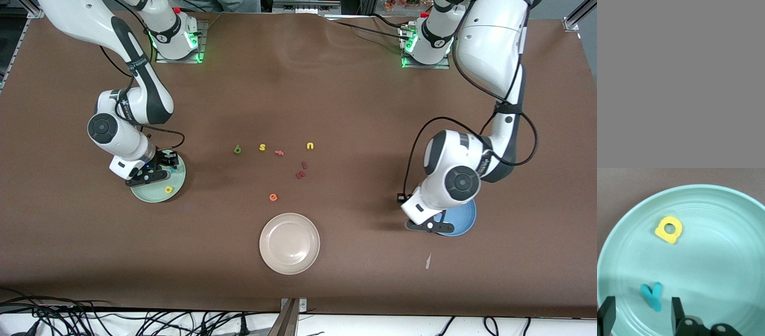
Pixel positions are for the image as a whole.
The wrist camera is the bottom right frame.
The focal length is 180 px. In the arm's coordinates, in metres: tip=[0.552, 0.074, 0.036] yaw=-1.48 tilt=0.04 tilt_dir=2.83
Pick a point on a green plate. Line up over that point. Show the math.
Green plate: pixel (747, 269)
Spot straight below the gripper: (646, 292)
Gap right in the image ≈ 0.110 m
Gap up in the image ≈ 0.024 m
Image right, in the arm's axes = (cos(yaw), sin(yaw)) = (cos(-1.48), sin(-1.48)) = (0.091, -0.996)
Image up, in the arm's axes = (-sin(yaw), cos(yaw)) = (0.996, 0.091)
Move = gap right × image right + gap up × image up = 0.110 × (0.091, -0.996) + 0.024 × (0.996, 0.091) = (0.034, -0.107) m
Target = tip + move = (0.552, 0.074) + (0.034, -0.107) = (0.586, -0.033) m
Length of the move = √(0.034² + (-0.107)²) = 0.112 m
Lined up already (within 0.02 m)? 0.112 ≥ 0.02, so no
